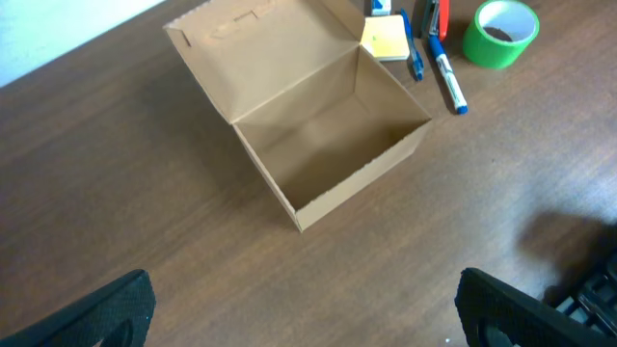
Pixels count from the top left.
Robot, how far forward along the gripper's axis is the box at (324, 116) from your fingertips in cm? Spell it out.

thirty-nine centimetres

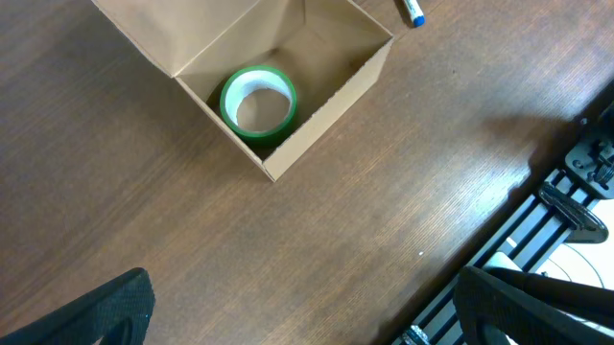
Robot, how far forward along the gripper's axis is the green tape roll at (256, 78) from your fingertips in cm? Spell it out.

thirty-three centimetres

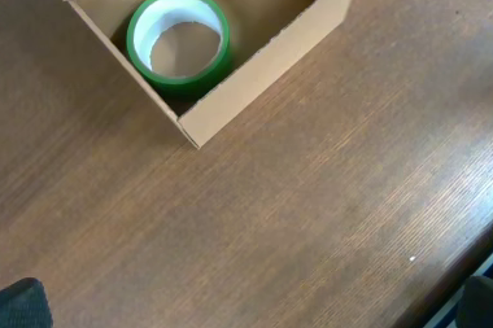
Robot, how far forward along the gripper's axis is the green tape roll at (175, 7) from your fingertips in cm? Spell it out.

thirty-four centimetres

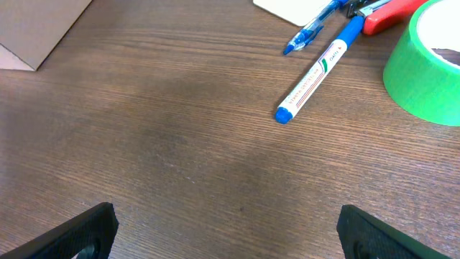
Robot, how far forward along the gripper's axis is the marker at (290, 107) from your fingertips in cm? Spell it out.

eleven centimetres

